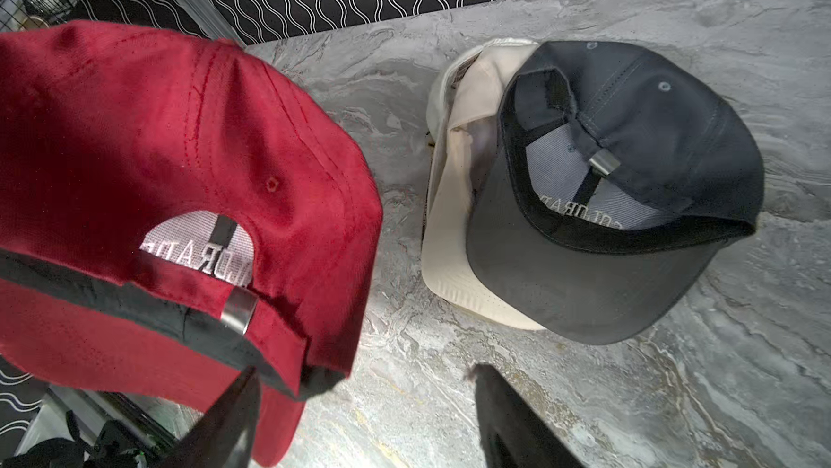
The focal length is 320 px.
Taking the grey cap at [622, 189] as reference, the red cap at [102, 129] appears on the left side in the photo.
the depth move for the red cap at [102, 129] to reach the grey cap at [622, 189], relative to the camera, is farther
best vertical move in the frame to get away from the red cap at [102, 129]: down
